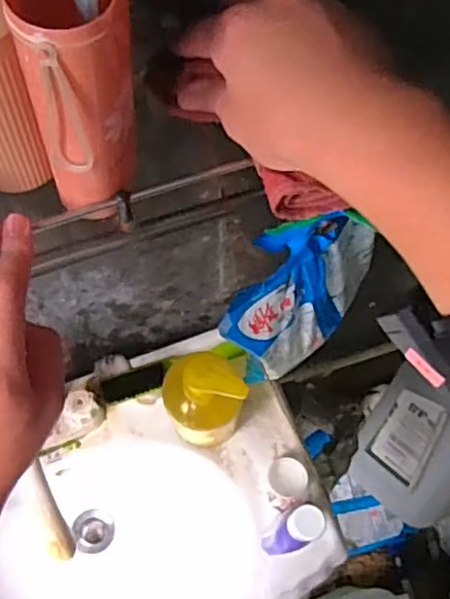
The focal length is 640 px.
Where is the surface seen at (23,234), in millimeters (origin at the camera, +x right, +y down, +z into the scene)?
(-114, -37, 352)

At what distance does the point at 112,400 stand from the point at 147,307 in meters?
0.131

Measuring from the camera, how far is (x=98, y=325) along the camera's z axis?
78.2 cm

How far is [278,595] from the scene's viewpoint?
730 mm

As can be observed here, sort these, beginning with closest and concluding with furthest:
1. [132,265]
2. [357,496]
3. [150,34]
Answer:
[150,34], [132,265], [357,496]

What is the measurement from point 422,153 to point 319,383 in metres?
0.962

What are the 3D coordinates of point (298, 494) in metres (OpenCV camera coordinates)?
(0.087, 0.235, 0.764)

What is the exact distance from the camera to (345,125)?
293 mm

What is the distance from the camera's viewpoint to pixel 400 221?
289 millimetres

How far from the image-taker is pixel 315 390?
3.967 feet

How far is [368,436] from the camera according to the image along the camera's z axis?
1.372 meters

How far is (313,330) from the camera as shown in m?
0.646

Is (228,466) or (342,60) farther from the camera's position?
(228,466)

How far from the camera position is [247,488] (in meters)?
0.782

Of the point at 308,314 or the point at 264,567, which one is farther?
the point at 264,567

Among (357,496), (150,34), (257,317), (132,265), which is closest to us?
(150,34)

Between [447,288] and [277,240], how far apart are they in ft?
0.805

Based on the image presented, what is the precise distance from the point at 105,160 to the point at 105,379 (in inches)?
19.80

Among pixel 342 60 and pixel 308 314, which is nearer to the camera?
pixel 342 60

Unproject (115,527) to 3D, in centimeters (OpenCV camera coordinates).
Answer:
(-15.3, 31.9, 87.0)

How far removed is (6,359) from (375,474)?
1200mm

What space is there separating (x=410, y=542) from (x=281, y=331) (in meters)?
1.017

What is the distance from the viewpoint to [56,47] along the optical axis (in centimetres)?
26.2
